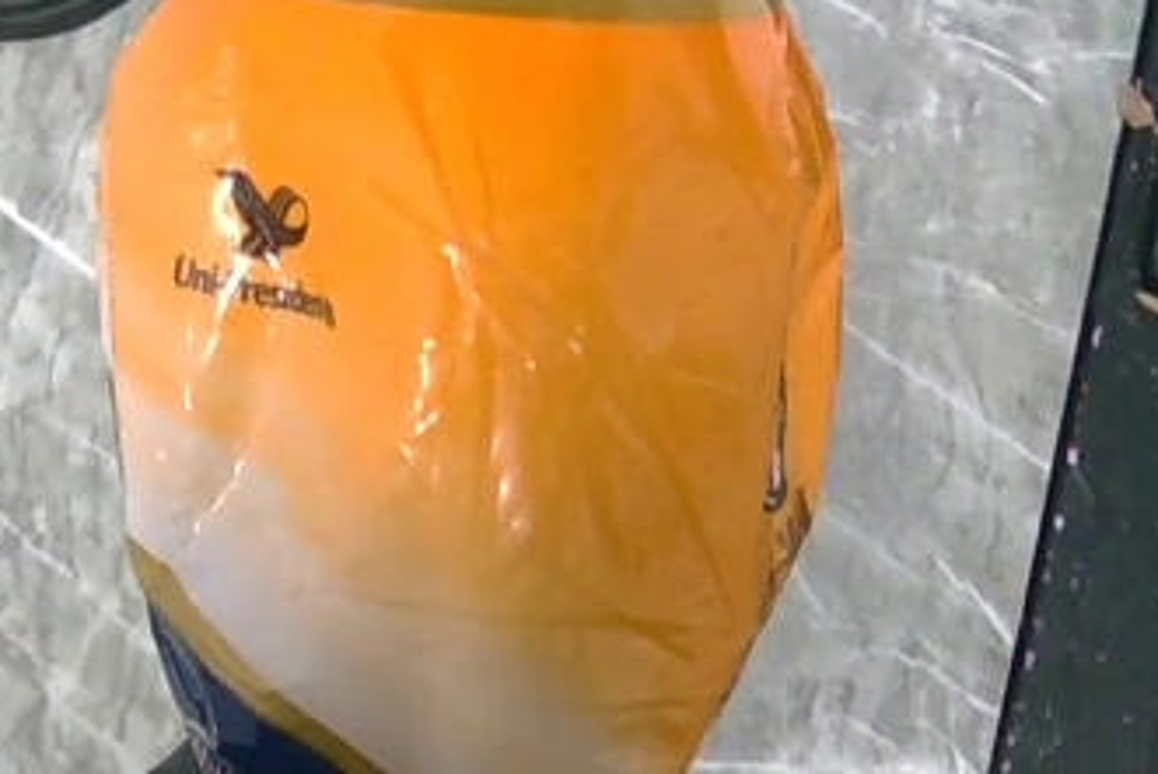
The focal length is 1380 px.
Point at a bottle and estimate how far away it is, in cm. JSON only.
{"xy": [474, 197], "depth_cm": 7.4}
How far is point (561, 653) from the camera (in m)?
0.079
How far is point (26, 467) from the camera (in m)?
0.413
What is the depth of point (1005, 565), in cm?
39.3
